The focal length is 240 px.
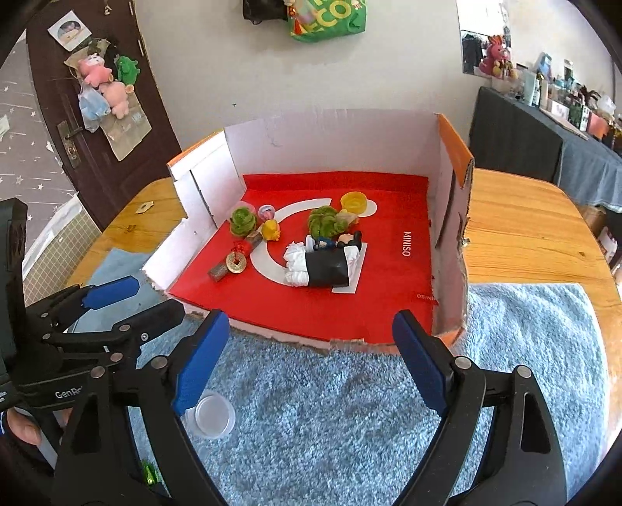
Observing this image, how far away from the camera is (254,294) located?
0.21 meters

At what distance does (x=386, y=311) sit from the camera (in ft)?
0.57

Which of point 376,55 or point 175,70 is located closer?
point 376,55

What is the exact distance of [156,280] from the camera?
218mm

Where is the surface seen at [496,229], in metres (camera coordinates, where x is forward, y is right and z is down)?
(0.221, 0.222, -0.022)

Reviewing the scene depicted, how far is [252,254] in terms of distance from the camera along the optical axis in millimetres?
254

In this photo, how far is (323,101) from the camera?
1.06 metres

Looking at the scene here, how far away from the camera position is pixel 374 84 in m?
0.93

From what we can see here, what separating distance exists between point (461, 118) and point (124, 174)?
184.2 centimetres

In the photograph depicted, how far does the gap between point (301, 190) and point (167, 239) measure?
185mm

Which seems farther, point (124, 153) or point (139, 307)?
point (124, 153)

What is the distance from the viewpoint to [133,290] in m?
0.17

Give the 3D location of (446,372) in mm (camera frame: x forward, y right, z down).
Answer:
(63, 46, 42)

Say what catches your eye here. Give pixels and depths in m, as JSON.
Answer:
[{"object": "black-and-white figurine", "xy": [325, 265], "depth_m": 0.199}, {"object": "cardboard box", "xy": [327, 136], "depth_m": 0.265}]

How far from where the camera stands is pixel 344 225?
23.4cm

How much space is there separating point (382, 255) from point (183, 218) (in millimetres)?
223

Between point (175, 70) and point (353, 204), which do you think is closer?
point (353, 204)

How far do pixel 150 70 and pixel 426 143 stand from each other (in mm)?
1707
